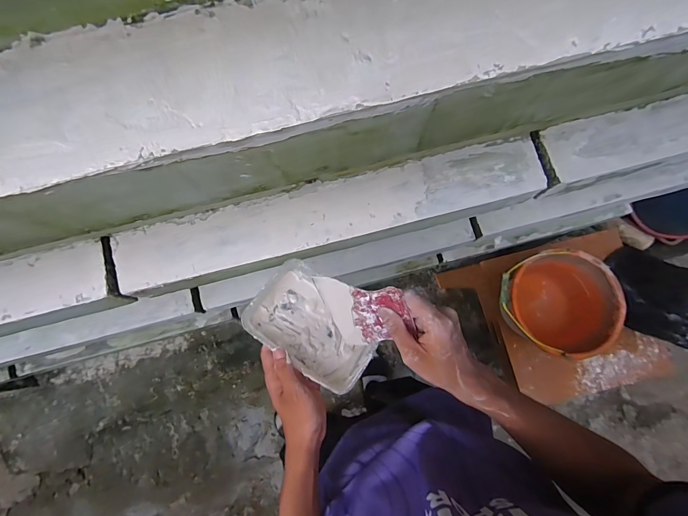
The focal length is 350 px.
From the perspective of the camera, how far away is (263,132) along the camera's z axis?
0.20m

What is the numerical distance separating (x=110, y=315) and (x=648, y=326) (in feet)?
4.26

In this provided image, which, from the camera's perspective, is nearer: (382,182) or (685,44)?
(685,44)

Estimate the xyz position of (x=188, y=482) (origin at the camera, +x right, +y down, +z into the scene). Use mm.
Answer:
(-602, 871, 1363)

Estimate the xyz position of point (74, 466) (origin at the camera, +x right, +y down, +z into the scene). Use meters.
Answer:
(-1.054, 0.813, 1.373)

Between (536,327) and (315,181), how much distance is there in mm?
896

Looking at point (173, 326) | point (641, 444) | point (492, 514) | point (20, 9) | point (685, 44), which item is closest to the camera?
point (20, 9)

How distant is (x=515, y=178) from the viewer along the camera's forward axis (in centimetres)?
49.0

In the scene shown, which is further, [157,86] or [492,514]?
[492,514]

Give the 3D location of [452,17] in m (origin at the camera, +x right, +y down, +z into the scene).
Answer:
(0.065, -0.143, 0.209)

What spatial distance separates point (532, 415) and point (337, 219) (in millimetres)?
324

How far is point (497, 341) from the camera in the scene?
1098 mm

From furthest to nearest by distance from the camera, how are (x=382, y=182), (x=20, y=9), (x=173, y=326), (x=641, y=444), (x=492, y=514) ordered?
(x=641, y=444) > (x=173, y=326) > (x=382, y=182) > (x=492, y=514) > (x=20, y=9)

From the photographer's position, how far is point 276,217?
48.0 cm

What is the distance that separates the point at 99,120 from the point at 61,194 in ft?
0.16

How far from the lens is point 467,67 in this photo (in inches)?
8.04

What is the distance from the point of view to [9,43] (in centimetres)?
20.0

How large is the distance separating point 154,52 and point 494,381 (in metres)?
0.42

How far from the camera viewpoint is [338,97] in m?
0.20

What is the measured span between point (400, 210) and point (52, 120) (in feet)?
1.23

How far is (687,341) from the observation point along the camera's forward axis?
87.1 cm

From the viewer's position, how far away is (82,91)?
20.1 centimetres

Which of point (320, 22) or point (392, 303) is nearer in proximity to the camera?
point (320, 22)
